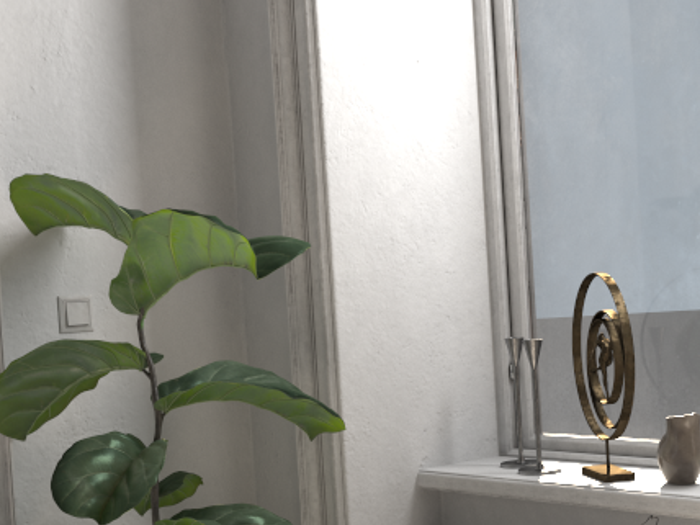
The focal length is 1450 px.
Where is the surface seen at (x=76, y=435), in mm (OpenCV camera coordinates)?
(-593, 378, 3181)

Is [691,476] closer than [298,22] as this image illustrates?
Yes

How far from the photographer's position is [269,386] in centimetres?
283

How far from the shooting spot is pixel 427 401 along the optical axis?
3308 mm

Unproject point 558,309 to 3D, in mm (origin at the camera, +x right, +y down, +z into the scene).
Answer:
(482, 109, 3327)

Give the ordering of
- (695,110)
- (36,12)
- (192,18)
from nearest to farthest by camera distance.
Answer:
1. (695,110)
2. (36,12)
3. (192,18)

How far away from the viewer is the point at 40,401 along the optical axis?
2.96 meters

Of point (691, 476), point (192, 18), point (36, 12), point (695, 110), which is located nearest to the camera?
point (691, 476)

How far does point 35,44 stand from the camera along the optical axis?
125 inches

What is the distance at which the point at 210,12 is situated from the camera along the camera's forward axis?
3445 mm

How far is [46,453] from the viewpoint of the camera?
3.14m

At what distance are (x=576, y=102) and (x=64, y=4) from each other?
3.74ft

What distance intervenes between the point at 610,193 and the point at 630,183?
0.06 metres

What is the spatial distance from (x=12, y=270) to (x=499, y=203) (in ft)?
3.67

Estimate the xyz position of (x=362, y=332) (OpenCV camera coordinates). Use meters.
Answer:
(0.03, 0.16, 3.20)

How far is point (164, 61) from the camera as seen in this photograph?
3.36m

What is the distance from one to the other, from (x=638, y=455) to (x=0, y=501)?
136 cm

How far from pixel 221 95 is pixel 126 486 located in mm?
1151

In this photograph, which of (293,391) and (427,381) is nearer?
(293,391)

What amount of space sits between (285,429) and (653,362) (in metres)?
0.85

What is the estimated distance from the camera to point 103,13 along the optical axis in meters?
3.28

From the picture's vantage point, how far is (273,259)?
263cm

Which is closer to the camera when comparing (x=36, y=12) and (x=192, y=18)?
(x=36, y=12)
